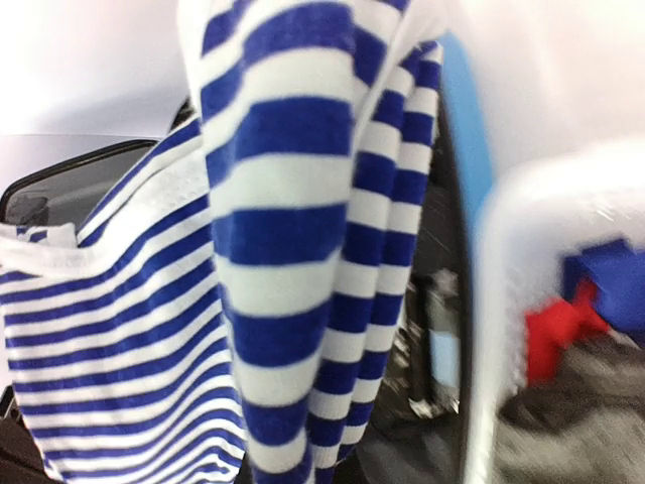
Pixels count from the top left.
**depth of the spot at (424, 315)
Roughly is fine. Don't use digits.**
twenty-five centimetres

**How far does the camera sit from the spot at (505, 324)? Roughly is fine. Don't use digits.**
sixteen centimetres

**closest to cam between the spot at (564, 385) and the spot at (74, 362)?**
the spot at (74, 362)

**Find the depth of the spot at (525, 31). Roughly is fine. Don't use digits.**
twenty-one centimetres

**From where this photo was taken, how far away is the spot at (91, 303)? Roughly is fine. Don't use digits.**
twelve centimetres

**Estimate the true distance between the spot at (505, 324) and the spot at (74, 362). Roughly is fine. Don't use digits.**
twenty centimetres

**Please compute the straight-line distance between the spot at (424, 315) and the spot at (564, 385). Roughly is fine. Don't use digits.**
twelve centimetres

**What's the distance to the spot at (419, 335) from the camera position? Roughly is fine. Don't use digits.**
twenty-five centimetres

